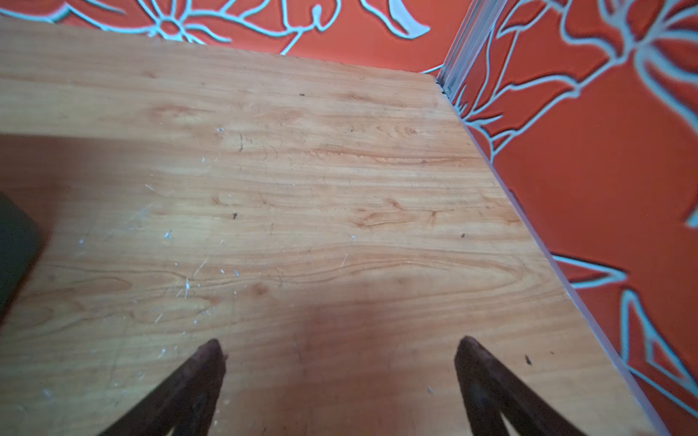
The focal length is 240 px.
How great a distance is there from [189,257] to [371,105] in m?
0.273

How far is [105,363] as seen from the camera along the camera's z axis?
0.435 feet

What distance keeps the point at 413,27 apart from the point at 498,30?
12.6 cm

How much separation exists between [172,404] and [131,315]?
11.5 cm

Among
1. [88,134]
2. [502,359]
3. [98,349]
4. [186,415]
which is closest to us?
[186,415]

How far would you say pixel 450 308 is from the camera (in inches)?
7.34

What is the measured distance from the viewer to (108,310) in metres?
0.146

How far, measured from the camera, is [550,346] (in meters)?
0.184

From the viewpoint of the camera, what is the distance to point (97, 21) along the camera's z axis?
33.6 cm

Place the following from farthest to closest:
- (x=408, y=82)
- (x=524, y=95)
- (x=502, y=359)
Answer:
(x=408, y=82) > (x=524, y=95) > (x=502, y=359)

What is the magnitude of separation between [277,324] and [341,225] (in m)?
0.089

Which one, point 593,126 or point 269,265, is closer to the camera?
point 269,265

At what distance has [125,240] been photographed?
0.564ft

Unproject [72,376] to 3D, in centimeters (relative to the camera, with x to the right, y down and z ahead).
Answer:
(-14.0, 8.1, 12.7)

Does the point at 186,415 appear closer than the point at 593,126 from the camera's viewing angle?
Yes

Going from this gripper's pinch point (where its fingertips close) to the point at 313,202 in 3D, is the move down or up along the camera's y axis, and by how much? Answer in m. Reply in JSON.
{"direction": "up", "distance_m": 0.057}

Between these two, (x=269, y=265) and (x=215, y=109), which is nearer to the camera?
(x=269, y=265)

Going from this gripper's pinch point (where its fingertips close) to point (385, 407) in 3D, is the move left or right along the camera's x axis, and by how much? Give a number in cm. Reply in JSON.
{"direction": "right", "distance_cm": 2.8}

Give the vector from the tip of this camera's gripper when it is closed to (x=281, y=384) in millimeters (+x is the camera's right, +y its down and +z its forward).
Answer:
(-33, 44, 47)

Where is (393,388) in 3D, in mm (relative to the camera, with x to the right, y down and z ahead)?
(32, 102, 150)

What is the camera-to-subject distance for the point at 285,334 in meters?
0.156

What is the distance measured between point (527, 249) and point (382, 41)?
36.2cm

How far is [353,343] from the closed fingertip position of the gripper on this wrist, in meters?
0.074

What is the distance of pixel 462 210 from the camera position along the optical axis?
249 millimetres

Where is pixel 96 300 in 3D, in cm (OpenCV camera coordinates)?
(-14.9, 5.1, 14.9)

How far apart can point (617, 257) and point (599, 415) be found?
0.153 metres

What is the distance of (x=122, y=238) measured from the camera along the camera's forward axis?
0.564 ft
